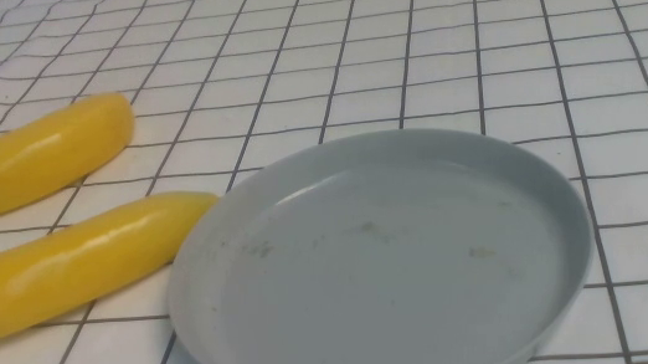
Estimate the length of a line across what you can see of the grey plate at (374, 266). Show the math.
Physical size ≈ 18.9 cm
Edge pixels: (167, 298), (590, 253)
Size in the image = √((590 − 167)² + (298 − 253)²) = 425 px
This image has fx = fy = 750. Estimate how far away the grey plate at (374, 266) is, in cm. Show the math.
Distance from the camera = focal length × physical size / size in the image = 750 × 18.9 / 425 = 33.4 cm
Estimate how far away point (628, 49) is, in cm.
49.5
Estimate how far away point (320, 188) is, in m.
0.411
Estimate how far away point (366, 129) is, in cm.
47.0
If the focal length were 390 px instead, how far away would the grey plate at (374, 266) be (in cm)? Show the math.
Distance from the camera = focal length × physical size / size in the image = 390 × 18.9 / 425 = 17.3 cm
